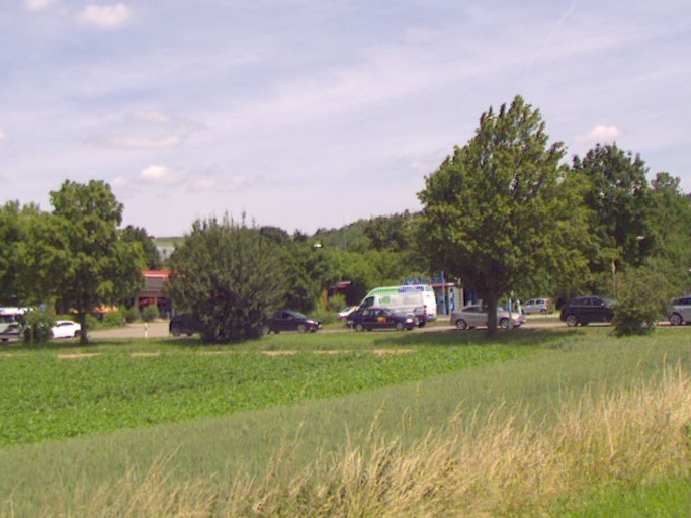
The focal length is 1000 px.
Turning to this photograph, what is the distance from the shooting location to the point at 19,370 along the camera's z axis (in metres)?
38.5

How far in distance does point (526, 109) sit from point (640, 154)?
24023mm

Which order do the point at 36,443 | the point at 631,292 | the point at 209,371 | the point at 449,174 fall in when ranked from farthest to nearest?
the point at 449,174 > the point at 631,292 > the point at 209,371 > the point at 36,443

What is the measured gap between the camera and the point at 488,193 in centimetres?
4662

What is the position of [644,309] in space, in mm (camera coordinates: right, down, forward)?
(12871, 2110, 44651)

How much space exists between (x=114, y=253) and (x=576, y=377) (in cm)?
3593

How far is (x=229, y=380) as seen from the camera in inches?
1340

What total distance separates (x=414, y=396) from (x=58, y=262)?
112 feet

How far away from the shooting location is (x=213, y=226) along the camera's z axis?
54.9m

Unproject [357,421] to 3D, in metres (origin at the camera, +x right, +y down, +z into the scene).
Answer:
(0.20, 2.97, 19.16)

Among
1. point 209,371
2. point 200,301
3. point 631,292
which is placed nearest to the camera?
point 209,371

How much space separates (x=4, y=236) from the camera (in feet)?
192

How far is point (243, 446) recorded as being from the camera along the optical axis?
51.7 ft

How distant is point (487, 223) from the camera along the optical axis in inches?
1926

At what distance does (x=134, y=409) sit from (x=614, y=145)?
168ft

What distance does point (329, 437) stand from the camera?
53.5ft

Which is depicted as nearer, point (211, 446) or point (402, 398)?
point (211, 446)

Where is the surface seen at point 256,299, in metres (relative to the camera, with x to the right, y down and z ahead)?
(-4.80, 2.09, 53.33)

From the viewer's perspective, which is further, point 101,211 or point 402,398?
point 101,211

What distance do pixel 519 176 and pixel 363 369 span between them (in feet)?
57.4

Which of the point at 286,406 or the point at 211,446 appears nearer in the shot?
the point at 211,446

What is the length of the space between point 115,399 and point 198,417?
6.69 m

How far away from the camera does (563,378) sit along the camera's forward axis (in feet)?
83.4
